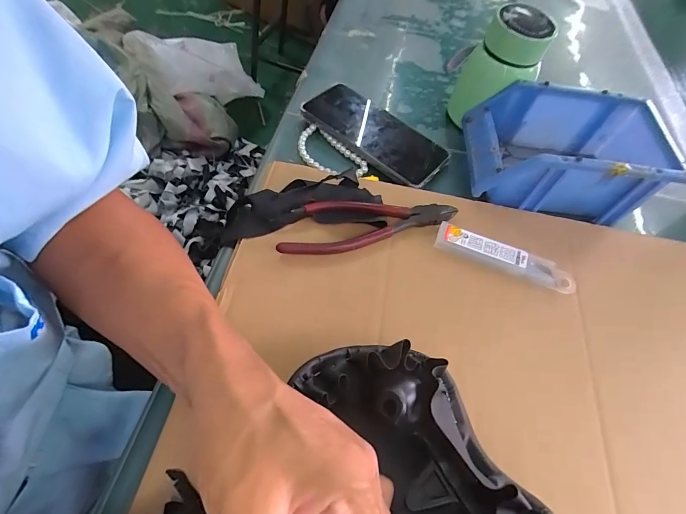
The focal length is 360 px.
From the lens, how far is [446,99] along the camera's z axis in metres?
0.485

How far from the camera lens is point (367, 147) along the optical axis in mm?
391

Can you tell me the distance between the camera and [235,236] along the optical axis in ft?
1.041

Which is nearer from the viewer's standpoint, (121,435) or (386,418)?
(386,418)

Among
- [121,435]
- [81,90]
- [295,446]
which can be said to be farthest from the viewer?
[121,435]

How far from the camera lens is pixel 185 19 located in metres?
2.266

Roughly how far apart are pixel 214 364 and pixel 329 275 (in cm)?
15.1

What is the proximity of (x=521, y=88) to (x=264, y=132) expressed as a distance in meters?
1.293

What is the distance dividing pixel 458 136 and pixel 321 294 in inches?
11.77

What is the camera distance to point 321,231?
32.6 centimetres

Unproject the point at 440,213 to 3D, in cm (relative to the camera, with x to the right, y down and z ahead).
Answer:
(9.1, -4.1, 34.0)

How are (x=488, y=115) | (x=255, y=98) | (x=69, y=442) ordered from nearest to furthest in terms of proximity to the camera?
(x=69, y=442)
(x=488, y=115)
(x=255, y=98)

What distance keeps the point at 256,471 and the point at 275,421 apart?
18 millimetres

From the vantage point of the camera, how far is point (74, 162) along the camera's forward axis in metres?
0.190

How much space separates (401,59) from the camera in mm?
529

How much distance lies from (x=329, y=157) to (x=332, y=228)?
109 mm

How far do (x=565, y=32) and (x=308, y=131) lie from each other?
2.235 ft

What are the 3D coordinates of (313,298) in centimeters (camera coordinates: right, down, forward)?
(-2.4, 3.4, 29.6)

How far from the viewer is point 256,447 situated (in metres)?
0.138

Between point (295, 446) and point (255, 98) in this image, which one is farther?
point (255, 98)

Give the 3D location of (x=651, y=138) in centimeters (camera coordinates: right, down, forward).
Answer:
(35.0, -13.4, 41.1)

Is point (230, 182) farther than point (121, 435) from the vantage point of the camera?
Yes

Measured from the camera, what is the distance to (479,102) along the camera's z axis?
1.356ft
